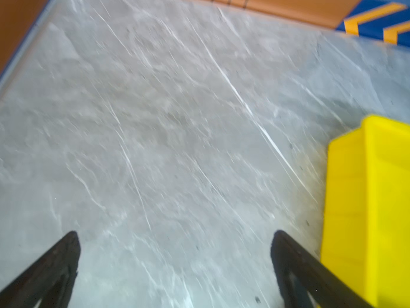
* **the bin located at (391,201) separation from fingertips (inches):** 14.2
